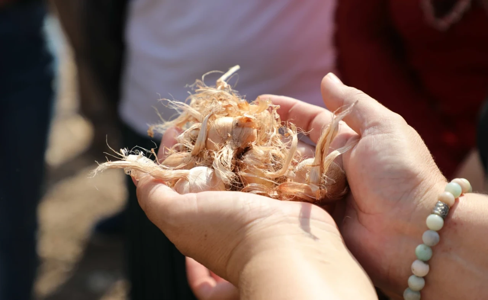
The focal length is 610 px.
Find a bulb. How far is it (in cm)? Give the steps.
Location: (199, 181)
Endpoints: (174, 184), (220, 179)
Size in pixels = sqrt((220 - 174)^2 + (184 - 179)^2) = 46 px
Actual size ≈ 2.8 cm
Depth = focal length * actual size / size in pixels = 610 * 2.8 / 46 = 37.1 cm
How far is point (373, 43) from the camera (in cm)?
52.6
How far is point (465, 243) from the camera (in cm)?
33.8
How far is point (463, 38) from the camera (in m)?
0.500
